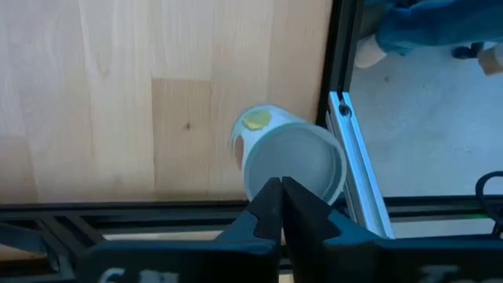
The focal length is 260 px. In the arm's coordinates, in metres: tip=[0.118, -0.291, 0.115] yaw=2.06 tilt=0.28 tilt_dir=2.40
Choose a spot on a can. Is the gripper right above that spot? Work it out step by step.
Can: at (284, 146)
Where the gripper would land: (251, 157)
Error right in the picture ≈ 0.021 m
Error up in the picture ≈ 0.006 m
Picture right, in the arm's axes = (cos(yaw), sin(yaw)) = (cos(2.06), sin(2.06)) = (-0.470, 0.883)
Picture up, in the arm's axes = (-sin(yaw), cos(yaw)) = (-0.883, -0.470)
Move = error right × picture right + error up × picture up = 0.021 × (-0.470, 0.883) + 0.006 × (-0.883, -0.470) = (-0.015, 0.016) m
Goal = tip + move = (0.118, -0.291) + (-0.015, 0.016) = (0.103, -0.275) m
Distance to move = √((-0.015)² + 0.016²) = 0.022 m
Lined up (within 0.02 m)? 0.022 ≥ 0.02, so no
